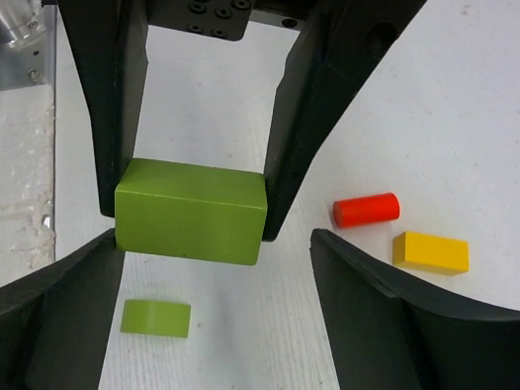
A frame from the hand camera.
[request] If the arm was aimed at the lime green block at (183, 210) but stopped at the red cylinder at (374, 209), on which side of its target did it miss, left or right?
A) right B) left
[reply] A
[request] With focus locked on the red cylinder at (374, 209), does the lime green block at (183, 210) sit in front of the focus or behind the focus?
A) in front of the focus B) behind the focus
[reply] A
[request] Dragging both straight at the camera, does the lime green bar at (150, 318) reach it after the lime green block at (183, 210)?
A) yes B) no
[reply] A
[request] Working leftmost-first in the camera view, which should be grasped before the other, the lime green block at (183, 210) or the red cylinder at (374, 209)?
A) the red cylinder B) the lime green block
[reply] B
[request] As a diptych made by cutting this image in two, which panel omits the lime green bar, left or right?
A) left B) right
[reply] B
